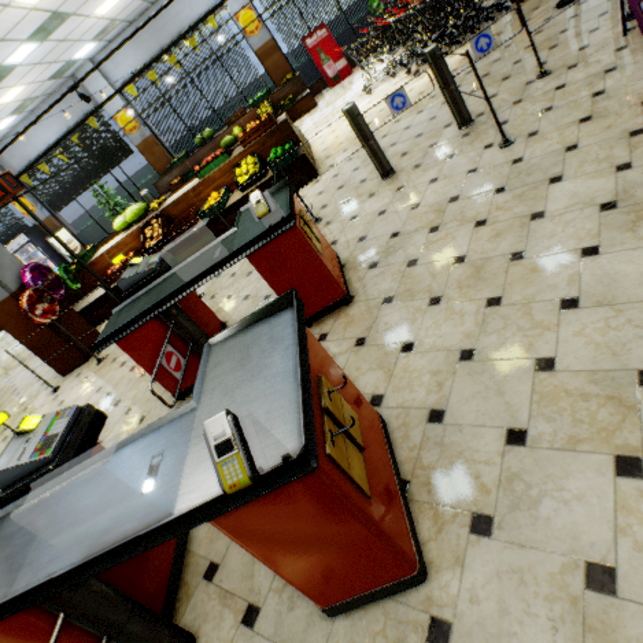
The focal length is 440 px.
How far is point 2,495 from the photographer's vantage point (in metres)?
2.43

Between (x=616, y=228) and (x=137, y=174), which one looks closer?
(x=616, y=228)

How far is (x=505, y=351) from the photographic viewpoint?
2.61m

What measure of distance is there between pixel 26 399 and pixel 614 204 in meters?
8.73

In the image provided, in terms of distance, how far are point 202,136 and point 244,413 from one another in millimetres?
13929

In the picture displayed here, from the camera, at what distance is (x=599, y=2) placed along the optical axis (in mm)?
5601

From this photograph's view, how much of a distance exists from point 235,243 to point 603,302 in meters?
2.60

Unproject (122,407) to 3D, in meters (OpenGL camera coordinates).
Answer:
(-2.30, -0.97, -5.01)

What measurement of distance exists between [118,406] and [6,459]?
276cm

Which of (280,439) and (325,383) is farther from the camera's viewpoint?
(325,383)

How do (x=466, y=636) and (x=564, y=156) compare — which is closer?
(x=466, y=636)

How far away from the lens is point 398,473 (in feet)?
7.73

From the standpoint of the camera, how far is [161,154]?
565 inches

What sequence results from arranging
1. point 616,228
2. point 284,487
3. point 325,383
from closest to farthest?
point 284,487 < point 325,383 < point 616,228

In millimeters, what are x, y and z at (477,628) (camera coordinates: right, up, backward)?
(573, -1134, -1806)

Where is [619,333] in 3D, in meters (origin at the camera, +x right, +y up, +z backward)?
(1.47, -0.05, -2.30)

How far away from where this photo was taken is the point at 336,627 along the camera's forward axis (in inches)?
82.1

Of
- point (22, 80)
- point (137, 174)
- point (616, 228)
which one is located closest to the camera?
point (616, 228)

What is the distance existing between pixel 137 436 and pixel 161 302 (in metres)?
1.68

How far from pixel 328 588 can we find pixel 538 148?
12.5 feet

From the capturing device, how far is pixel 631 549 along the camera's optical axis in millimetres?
1721

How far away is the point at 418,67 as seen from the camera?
8.65m

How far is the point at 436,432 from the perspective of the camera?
2488mm
